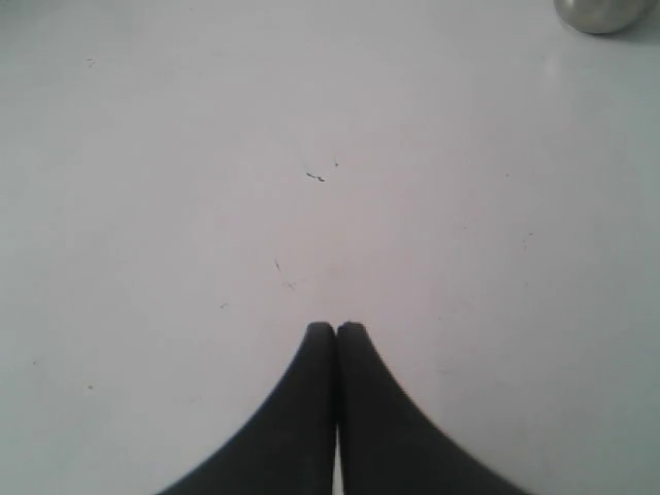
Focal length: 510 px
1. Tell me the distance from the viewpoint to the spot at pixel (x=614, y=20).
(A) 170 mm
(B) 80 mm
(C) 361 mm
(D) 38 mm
C
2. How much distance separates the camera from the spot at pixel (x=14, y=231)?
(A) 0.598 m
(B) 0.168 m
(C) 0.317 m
C
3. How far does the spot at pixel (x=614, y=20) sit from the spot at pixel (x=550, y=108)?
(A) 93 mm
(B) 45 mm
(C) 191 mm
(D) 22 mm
A
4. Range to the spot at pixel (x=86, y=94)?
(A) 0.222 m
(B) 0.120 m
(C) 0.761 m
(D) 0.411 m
D
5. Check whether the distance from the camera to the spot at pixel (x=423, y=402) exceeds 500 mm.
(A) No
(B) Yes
A
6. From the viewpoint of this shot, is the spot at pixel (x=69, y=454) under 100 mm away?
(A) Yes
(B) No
B
